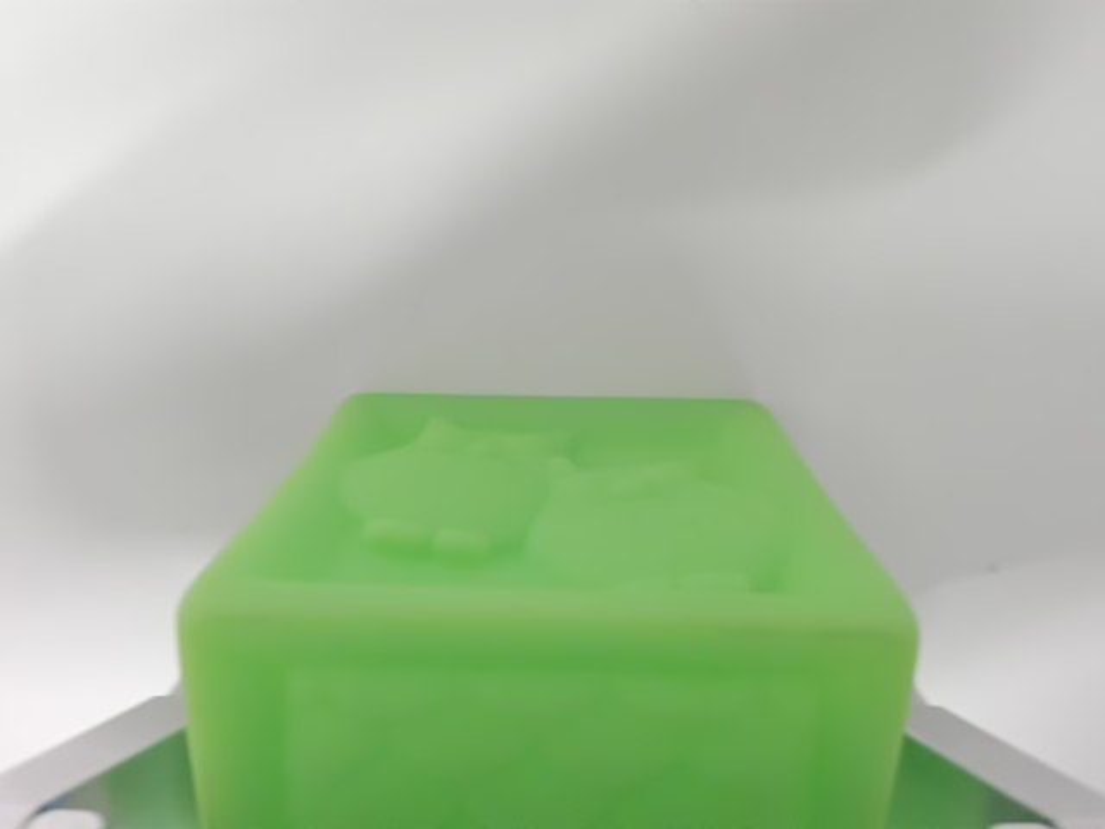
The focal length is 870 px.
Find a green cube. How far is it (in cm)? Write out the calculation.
Location: (508, 612)
Edge pixels: (182, 611), (909, 611)
Span in pixels = 909 - 182 = 727 px
True span ≈ 5.8 cm
Depth = focal length × true span / span in pixels = 870 × 5.8 / 727 = 6.9 cm
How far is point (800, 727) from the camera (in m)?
0.07
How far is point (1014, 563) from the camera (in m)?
0.12
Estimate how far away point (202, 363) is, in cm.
11.3
